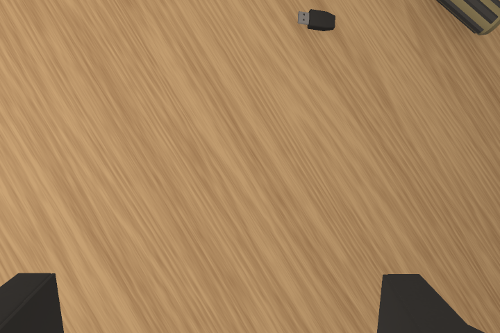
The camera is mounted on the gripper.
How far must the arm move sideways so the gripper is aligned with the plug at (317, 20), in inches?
Right: 1.9 in.
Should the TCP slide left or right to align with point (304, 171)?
Right.
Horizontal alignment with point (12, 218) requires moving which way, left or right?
Left.
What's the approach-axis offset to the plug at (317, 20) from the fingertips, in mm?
Roughly 165 mm.
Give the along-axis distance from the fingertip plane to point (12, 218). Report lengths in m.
Roughly 0.094 m.
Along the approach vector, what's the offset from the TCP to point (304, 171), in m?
Roughly 0.130 m.
